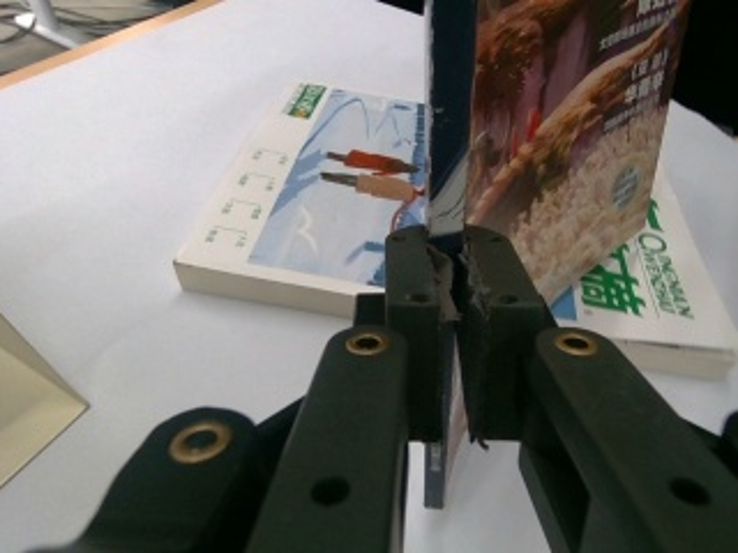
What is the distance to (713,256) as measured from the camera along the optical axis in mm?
284

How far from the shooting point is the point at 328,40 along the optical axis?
43.9 centimetres

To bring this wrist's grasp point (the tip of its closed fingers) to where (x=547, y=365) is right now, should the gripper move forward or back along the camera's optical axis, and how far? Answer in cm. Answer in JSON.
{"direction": "back", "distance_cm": 4.2}

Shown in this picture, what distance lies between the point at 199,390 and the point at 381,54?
0.333 m

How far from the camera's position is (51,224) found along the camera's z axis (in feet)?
0.889

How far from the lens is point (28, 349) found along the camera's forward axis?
19.5 centimetres

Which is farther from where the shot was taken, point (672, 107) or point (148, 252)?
point (672, 107)

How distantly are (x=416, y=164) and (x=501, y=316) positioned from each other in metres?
0.227

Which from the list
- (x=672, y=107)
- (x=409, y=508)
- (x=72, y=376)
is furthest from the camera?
(x=672, y=107)

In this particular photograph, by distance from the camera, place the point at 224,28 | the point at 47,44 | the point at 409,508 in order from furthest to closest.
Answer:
1. the point at 47,44
2. the point at 224,28
3. the point at 409,508

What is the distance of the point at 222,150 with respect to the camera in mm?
322

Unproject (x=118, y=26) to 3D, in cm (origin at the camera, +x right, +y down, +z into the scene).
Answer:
(-88.2, -88.8, 182.8)

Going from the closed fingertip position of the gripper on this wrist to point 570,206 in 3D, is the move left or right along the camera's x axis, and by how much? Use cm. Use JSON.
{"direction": "right", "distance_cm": 6.0}

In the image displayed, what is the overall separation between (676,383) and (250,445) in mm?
229

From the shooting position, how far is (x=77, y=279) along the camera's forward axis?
0.813 feet

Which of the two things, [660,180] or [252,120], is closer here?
[660,180]

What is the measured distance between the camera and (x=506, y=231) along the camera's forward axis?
0.158 m

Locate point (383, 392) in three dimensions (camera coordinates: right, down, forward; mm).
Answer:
(2, 15, 65)

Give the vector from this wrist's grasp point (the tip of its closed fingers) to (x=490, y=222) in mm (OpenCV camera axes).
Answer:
(17, -23, 36)

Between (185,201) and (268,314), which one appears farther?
(185,201)

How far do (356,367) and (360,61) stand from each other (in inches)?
15.65

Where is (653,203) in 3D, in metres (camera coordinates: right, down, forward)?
(0.171, -0.044, 0.286)

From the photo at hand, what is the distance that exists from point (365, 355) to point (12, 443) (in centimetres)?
18.4

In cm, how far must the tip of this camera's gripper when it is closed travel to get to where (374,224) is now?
15.2

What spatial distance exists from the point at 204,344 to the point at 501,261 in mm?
167

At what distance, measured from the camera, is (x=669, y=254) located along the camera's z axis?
256 mm

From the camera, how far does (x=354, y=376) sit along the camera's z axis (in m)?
0.068
